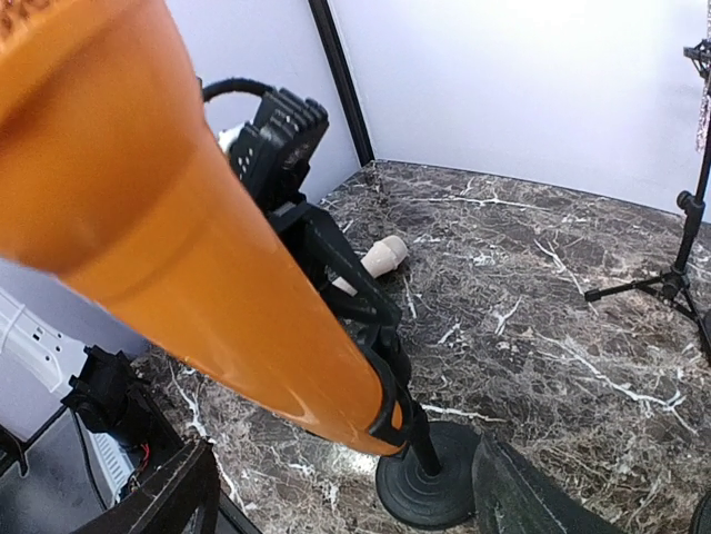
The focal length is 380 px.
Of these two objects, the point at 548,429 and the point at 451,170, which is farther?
the point at 451,170

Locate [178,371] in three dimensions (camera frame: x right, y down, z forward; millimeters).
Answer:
(-258, 159, 538)

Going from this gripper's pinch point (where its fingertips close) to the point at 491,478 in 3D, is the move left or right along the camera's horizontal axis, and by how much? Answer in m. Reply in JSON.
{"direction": "right", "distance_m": 0.037}

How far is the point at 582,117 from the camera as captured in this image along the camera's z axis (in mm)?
529

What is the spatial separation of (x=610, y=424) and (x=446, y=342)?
22.0 centimetres

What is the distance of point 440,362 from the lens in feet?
1.407

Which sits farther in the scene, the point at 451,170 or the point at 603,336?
the point at 451,170

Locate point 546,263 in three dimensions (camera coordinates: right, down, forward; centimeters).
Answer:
(28.7, -0.7, 49.4)

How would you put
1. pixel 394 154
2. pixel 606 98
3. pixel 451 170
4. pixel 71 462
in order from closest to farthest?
pixel 71 462 → pixel 606 98 → pixel 451 170 → pixel 394 154

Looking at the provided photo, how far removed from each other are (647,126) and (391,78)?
52.3cm

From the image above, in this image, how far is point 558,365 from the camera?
373 millimetres

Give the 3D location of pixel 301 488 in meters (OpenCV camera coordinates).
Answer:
(-0.046, 0.231, 0.352)

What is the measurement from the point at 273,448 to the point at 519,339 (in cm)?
31.4

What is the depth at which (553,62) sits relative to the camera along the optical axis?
0.505 m

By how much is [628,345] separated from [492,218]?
0.316 meters

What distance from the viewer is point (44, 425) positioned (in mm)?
507

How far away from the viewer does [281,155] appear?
0.494 ft

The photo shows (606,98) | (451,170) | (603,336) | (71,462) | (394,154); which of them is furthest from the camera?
(394,154)

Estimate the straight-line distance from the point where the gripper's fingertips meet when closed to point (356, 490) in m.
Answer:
0.298

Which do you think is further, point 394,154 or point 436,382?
point 394,154

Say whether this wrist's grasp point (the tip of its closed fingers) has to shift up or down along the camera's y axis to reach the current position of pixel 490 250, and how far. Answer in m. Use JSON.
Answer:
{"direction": "up", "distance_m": 0.078}

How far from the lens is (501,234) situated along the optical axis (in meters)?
0.569

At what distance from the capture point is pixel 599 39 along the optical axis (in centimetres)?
42.5

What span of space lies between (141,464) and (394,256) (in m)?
0.457

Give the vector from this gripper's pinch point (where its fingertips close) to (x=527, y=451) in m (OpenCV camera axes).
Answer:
(0.178, 0.127, 0.221)

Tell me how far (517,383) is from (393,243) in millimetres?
270

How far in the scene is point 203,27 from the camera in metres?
0.567
